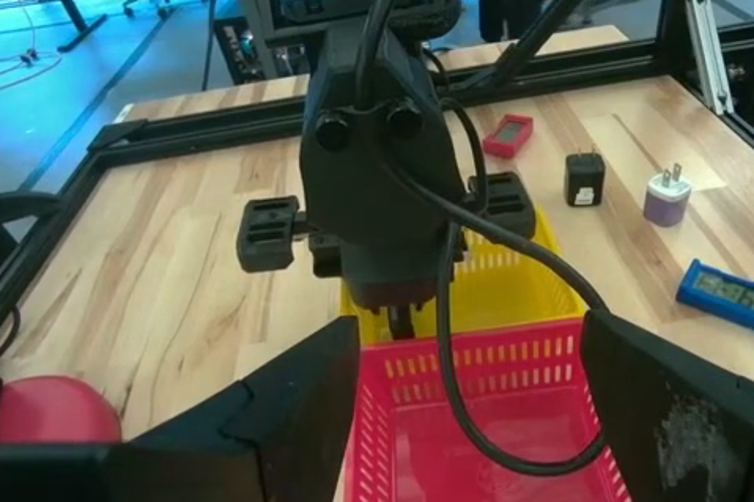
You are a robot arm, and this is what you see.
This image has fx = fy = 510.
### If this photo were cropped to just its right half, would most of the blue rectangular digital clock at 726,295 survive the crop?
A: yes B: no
A

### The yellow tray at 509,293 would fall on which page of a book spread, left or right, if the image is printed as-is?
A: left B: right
B

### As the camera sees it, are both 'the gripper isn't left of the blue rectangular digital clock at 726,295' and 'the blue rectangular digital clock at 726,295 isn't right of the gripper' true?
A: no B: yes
A

